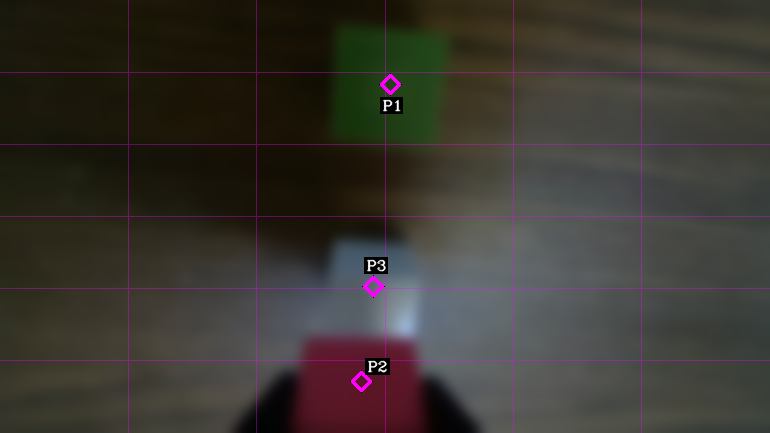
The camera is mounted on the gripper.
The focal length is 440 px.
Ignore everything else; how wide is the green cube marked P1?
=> 25 millimeters
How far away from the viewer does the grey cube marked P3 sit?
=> 122 millimeters
